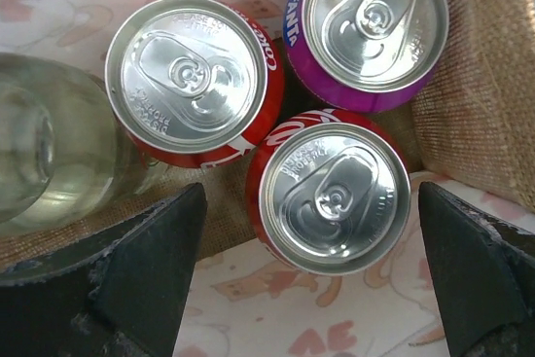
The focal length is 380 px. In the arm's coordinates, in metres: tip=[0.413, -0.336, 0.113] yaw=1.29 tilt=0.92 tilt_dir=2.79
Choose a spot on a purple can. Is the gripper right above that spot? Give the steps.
Purple can: pixel (365, 34)
Spot straight below the gripper: (310, 190)
Offset right in the image: about 0.019 m
Offset up in the image: about 0.057 m
Image right, in the arm's axes = (cos(yaw), sin(yaw)) = (cos(1.29), sin(1.29)) = (0.277, 0.961)
Image up, in the arm's axes = (-sin(yaw), cos(yaw)) = (-0.961, 0.277)
Move = offset right * image right + offset up * image up = 0.019 * (0.277, 0.961) + 0.057 * (-0.961, 0.277) = (-0.050, 0.034) m
Goal = tip + move = (0.413, -0.336) + (-0.050, 0.034) = (0.363, -0.302) m
Distance to move = sqrt((-0.050)^2 + 0.034^2) = 0.060 m
Lined up (within 0.02 m)? 0.060 >= 0.02, so no
